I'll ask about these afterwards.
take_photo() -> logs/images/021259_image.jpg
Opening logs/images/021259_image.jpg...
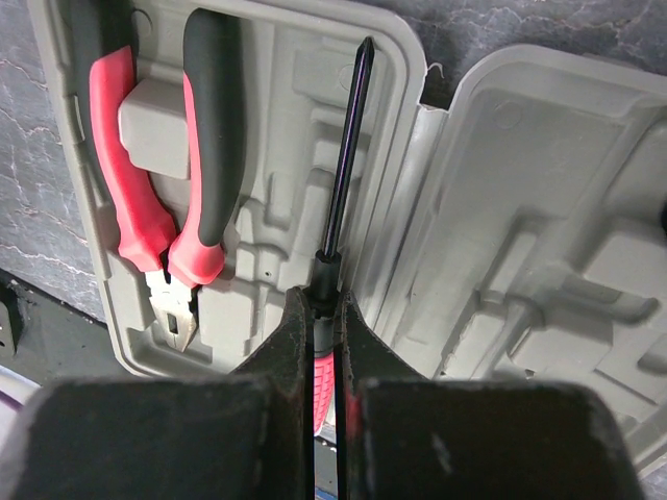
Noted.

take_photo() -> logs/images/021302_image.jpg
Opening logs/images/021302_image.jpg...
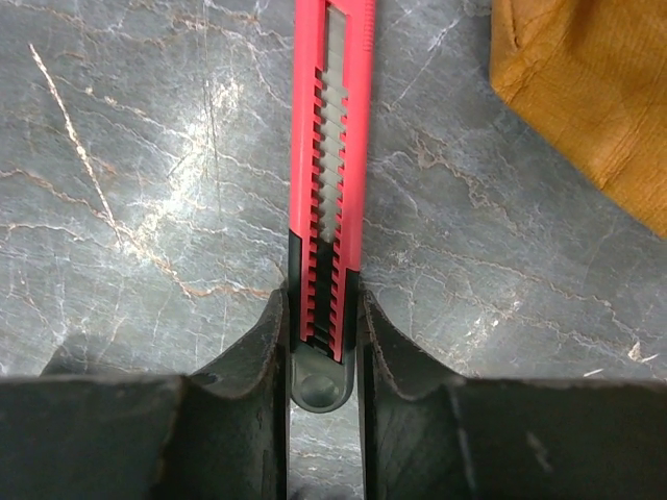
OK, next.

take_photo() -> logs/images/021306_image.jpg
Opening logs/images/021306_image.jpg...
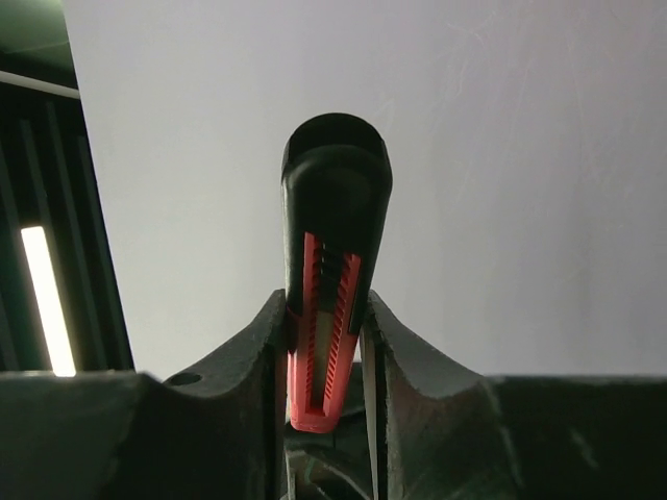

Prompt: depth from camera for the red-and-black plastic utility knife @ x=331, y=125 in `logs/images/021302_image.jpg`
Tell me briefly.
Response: Roughly 4.9 inches from the viewpoint.

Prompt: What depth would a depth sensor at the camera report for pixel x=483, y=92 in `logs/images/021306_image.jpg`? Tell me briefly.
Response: Roughly 20.4 inches.

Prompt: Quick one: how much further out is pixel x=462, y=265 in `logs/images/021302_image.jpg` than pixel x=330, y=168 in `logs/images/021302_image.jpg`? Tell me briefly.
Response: Something like 0.9 inches.

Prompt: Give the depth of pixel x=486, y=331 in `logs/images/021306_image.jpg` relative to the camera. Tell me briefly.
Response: Its depth is about 22.8 inches.

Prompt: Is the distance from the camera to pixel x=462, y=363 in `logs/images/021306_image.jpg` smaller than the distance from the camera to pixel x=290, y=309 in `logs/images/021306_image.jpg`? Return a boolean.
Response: False

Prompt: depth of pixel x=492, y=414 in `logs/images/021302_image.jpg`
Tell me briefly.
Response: Looks like 1.4 inches.

